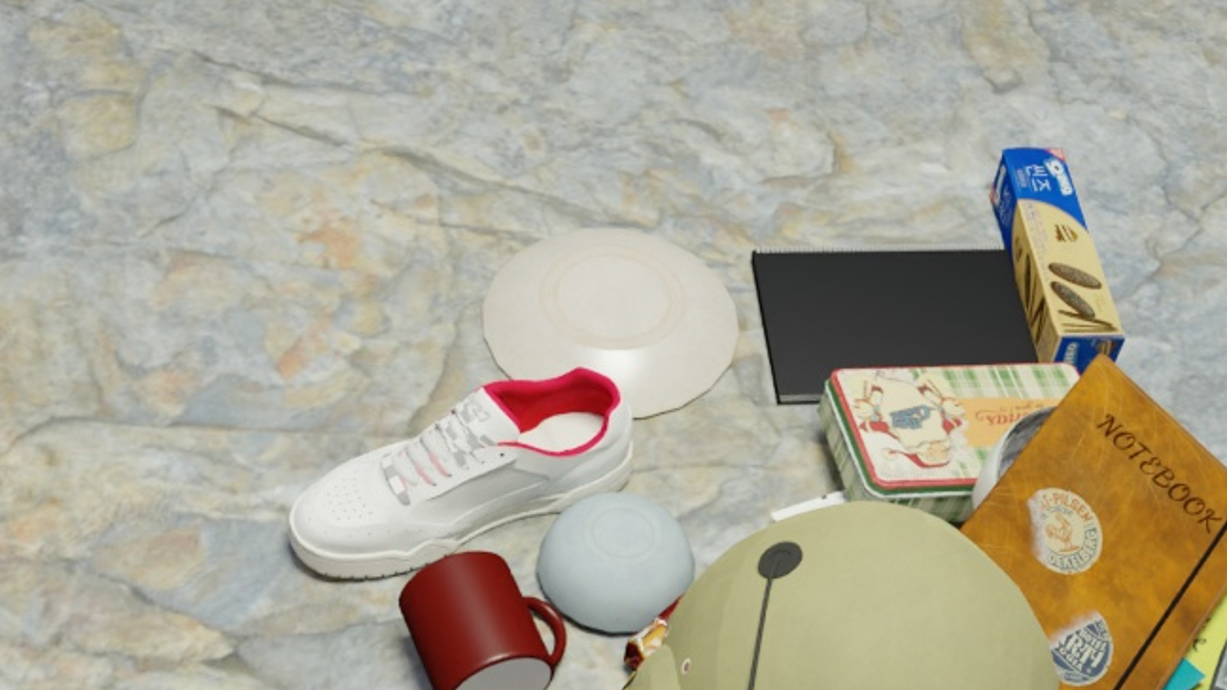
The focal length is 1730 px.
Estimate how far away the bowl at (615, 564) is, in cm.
115.5
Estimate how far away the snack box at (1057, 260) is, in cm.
137.0
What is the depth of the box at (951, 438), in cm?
124.0
